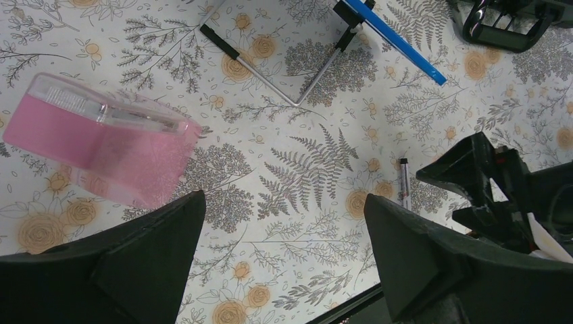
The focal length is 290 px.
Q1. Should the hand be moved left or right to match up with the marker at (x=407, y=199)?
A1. The answer is right.

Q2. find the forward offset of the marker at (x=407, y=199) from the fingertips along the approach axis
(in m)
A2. 0.145 m along the approach axis.

